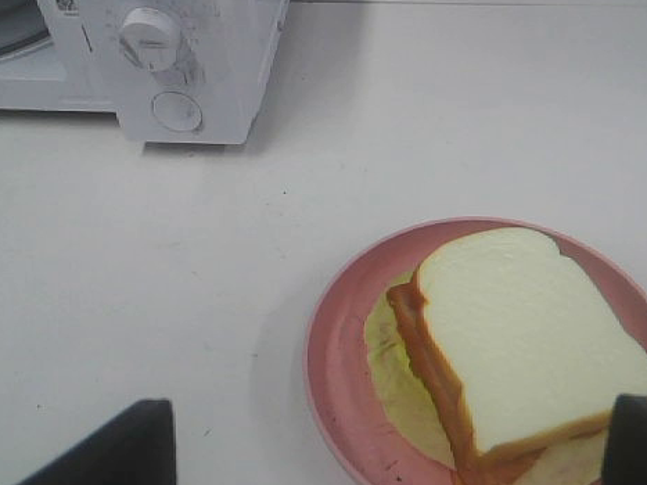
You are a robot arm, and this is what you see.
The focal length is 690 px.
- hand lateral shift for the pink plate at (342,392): Left 0.9 in.
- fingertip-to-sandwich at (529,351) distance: 9.9 in.
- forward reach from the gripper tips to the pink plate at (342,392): 9.5 in.
